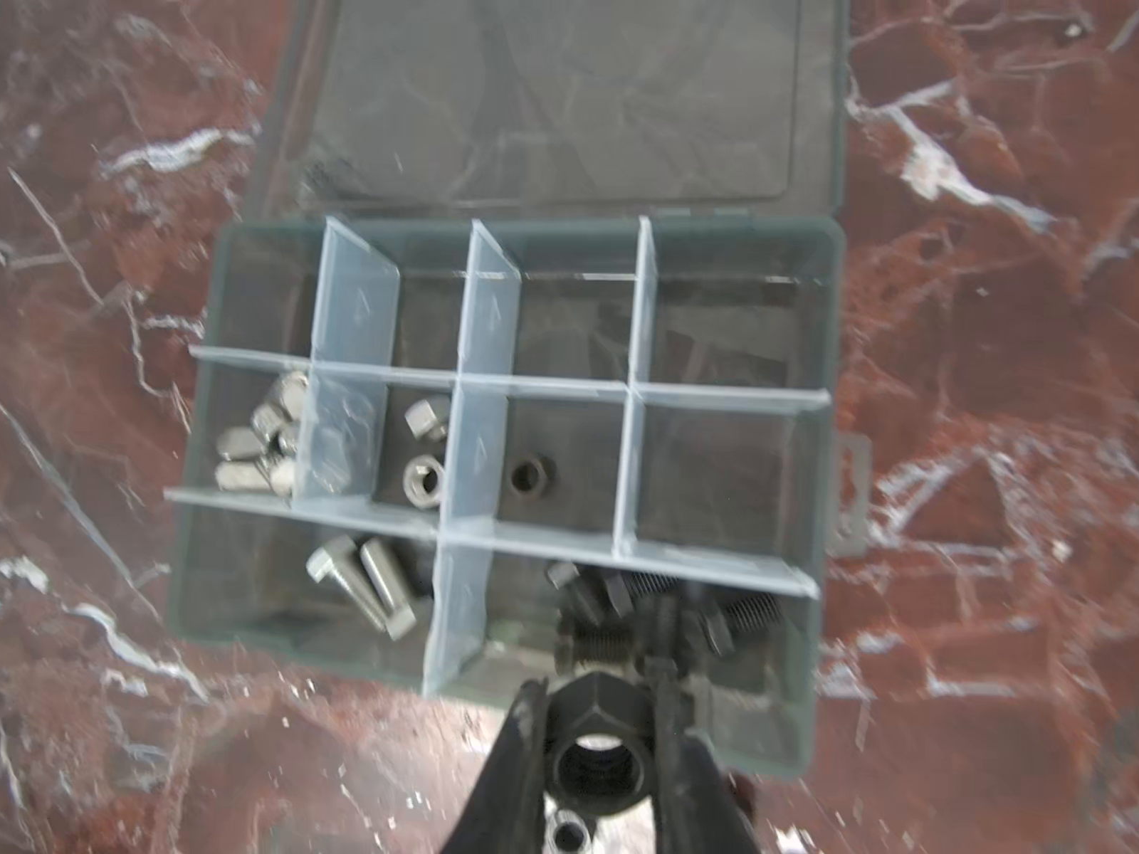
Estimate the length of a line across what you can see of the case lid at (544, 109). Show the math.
Real size: about 33.5 cm
Edges: (270, 109), (838, 109)
Size in pixels = 838 - 270 = 568 px
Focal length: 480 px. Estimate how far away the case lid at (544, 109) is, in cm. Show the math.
Distance from the camera = focal length * real size / size in pixels = 480 * 33.5 / 568 = 28.3 cm
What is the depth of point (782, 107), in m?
0.238
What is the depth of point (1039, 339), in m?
0.209
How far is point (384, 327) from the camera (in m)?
0.263
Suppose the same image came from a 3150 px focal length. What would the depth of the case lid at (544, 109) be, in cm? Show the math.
Distance from the camera = focal length * real size / size in pixels = 3150 * 33.5 / 568 = 185.8 cm
